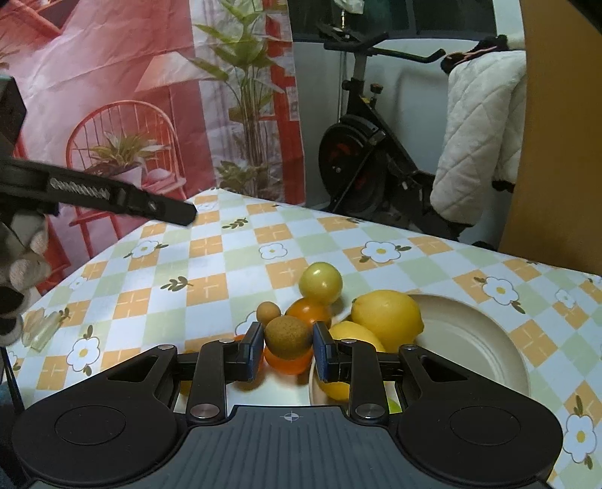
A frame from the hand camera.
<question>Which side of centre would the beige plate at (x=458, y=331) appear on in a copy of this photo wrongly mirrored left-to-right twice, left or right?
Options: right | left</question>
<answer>right</answer>
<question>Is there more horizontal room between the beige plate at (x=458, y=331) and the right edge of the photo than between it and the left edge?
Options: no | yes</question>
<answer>no</answer>
